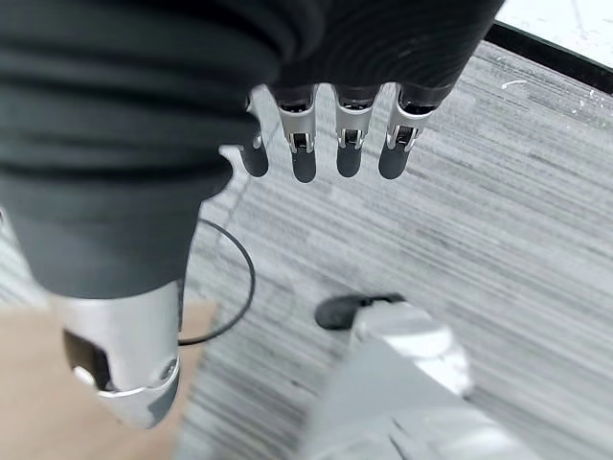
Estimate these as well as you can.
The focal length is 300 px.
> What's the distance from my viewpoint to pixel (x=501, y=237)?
59.5 centimetres
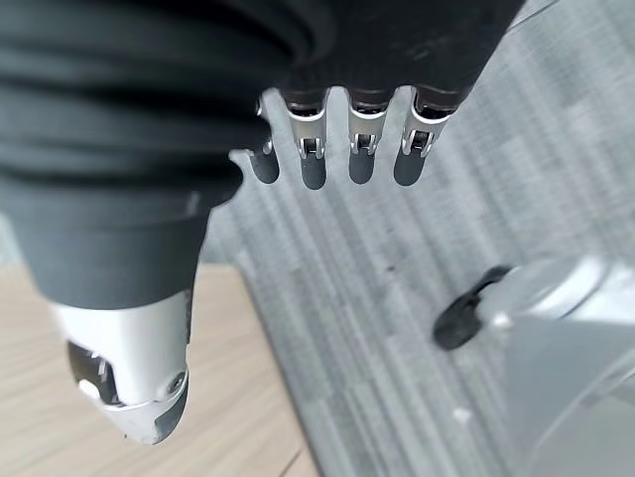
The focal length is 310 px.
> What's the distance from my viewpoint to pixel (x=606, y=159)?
49.5 centimetres
